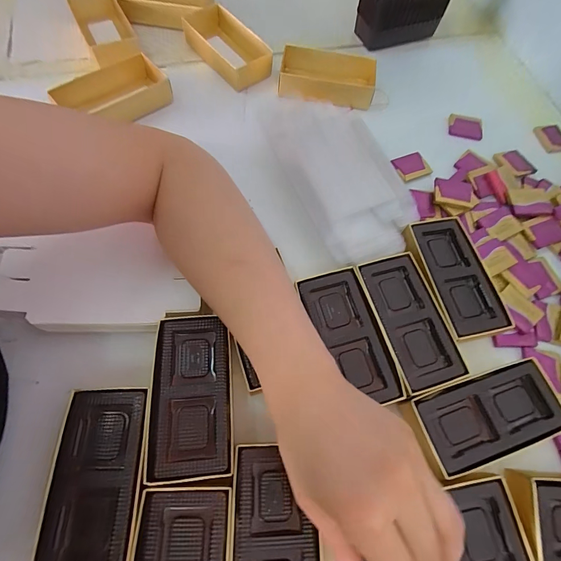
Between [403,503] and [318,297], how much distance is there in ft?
0.516

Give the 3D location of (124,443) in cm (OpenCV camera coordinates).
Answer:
(-10.8, 11.3, 23.7)

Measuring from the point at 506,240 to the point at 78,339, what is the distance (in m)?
0.419

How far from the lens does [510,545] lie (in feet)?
0.749

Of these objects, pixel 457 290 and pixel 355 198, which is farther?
pixel 355 198

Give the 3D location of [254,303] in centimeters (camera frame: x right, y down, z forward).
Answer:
(-1.8, 1.6, 23.7)

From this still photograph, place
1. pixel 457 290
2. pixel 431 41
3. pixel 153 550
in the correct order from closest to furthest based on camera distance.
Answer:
pixel 153 550
pixel 457 290
pixel 431 41

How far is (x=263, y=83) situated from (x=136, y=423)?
39.6 centimetres

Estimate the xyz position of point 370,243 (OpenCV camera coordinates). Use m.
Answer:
(0.083, -0.034, 0.317)

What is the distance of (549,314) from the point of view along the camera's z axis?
1.061 ft

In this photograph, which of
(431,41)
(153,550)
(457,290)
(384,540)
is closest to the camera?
(384,540)

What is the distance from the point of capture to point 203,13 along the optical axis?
1.468 feet

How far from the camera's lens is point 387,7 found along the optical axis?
435 millimetres

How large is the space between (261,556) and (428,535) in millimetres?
108

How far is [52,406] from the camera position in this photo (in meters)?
0.268

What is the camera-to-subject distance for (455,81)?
0.525 m

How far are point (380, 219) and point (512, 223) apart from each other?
14.9cm

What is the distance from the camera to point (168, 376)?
0.841 ft

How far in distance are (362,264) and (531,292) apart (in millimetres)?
171

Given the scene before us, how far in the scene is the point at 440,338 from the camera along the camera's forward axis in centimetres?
28.3

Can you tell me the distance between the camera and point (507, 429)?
0.263m

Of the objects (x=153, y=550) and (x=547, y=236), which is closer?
(x=153, y=550)
